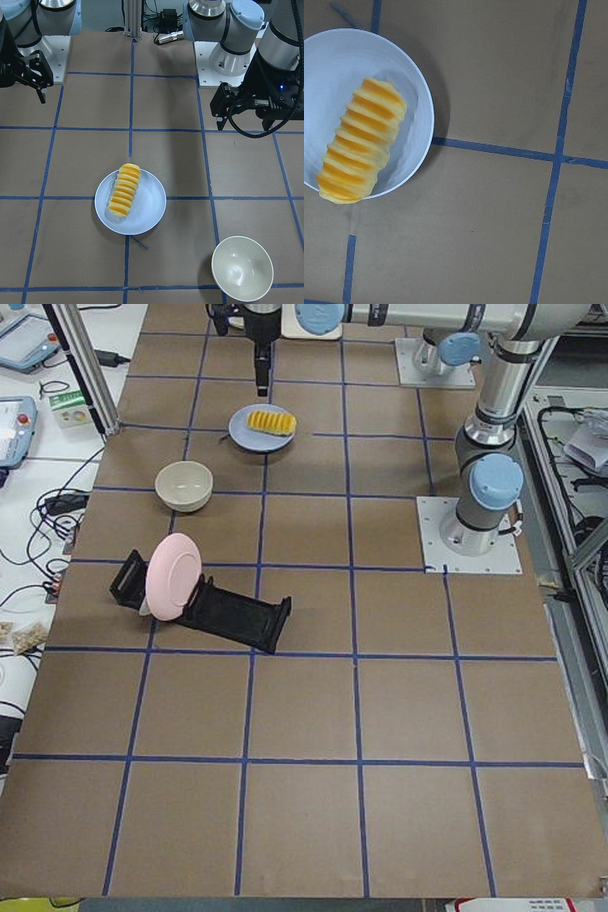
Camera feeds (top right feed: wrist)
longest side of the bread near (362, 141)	6.0 inches
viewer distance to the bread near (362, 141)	17.2 inches
